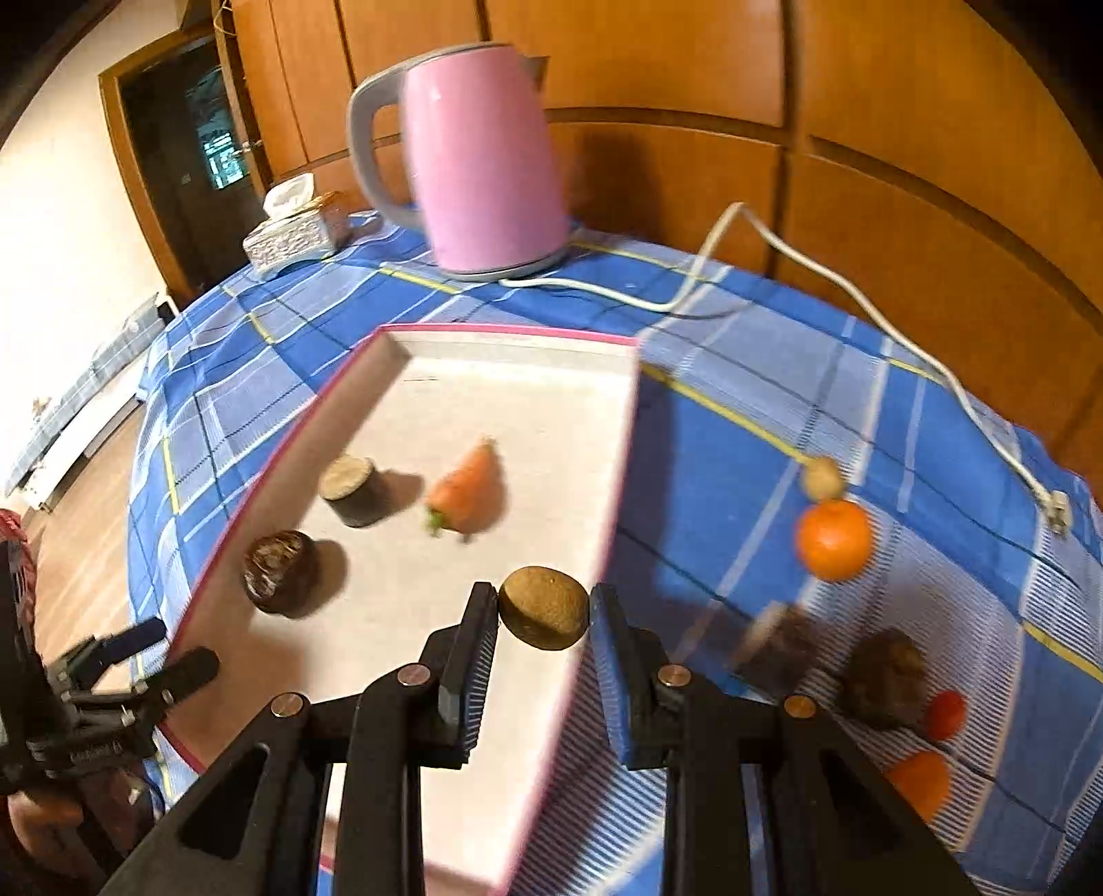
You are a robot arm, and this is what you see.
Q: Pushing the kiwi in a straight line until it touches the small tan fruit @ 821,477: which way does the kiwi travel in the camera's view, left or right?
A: right
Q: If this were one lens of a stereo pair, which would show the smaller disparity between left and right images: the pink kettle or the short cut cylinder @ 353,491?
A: the pink kettle
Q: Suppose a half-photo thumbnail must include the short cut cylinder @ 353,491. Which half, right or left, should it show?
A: left
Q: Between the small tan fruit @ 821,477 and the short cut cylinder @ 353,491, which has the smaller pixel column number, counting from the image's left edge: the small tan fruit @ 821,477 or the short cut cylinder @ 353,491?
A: the short cut cylinder
